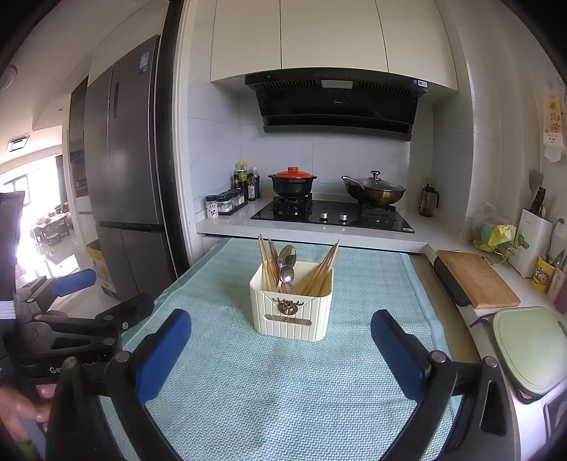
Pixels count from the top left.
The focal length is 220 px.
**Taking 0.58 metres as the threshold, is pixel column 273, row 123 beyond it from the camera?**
yes

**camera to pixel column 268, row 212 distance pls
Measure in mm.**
I'd say 1077 millimetres.

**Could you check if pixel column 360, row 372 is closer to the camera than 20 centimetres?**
no

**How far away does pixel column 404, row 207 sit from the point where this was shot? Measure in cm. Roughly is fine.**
The depth is 122 centimetres.

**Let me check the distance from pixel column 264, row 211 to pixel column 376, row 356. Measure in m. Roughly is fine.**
Straight line: 0.86 metres.

